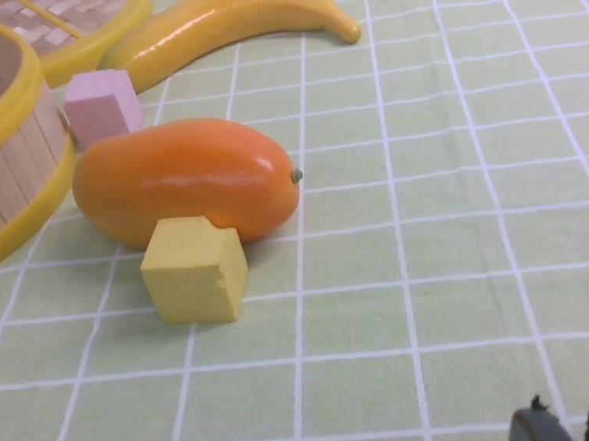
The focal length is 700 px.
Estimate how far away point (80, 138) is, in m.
0.44
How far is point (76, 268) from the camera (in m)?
0.37
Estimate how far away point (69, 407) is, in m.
0.31
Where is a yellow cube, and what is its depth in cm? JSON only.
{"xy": [194, 268], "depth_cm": 30.7}
